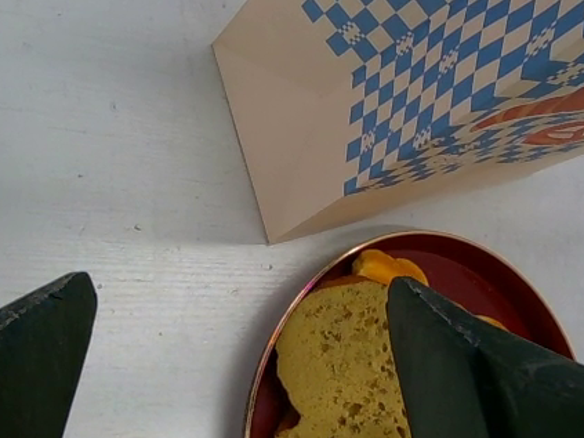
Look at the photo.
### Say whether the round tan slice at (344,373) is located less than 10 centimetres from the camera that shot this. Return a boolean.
false

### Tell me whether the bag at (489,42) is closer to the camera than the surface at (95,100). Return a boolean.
true

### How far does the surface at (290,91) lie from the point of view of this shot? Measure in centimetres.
Roughly 32.4 centimetres from the viewpoint.

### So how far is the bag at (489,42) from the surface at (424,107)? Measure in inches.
My estimate is 1.5 inches.

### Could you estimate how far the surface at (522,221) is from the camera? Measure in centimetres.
Maybe 49.8 centimetres.

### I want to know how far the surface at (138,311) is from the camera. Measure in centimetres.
Its depth is about 32.6 centimetres.

